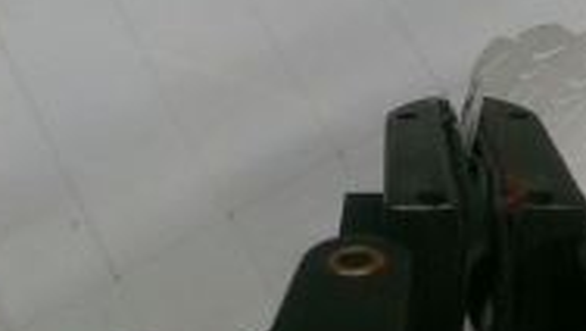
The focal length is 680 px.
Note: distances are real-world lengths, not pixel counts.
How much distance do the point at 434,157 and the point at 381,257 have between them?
0.03m

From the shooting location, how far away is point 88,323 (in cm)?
16.5

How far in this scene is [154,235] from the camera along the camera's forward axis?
169mm

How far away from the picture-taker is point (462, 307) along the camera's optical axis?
3.32 inches

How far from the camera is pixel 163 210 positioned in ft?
0.56

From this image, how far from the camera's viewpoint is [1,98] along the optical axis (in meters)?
0.19

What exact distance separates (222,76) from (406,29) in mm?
48

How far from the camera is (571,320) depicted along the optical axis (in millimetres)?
75

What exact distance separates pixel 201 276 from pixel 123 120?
4.5 centimetres

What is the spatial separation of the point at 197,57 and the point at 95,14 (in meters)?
0.03

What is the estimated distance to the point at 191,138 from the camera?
17.5 cm

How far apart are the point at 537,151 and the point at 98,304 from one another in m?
0.11

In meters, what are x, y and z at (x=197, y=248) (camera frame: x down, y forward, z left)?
(0.020, 0.166, 0.022)

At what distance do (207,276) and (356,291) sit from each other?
0.10 m

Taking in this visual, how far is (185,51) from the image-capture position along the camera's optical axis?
0.18 metres

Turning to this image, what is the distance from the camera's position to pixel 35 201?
6.94 inches

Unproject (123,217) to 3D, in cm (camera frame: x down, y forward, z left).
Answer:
(1.3, 17.2, 4.0)

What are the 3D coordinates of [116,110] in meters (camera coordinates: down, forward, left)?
(-0.013, 0.180, 0.043)
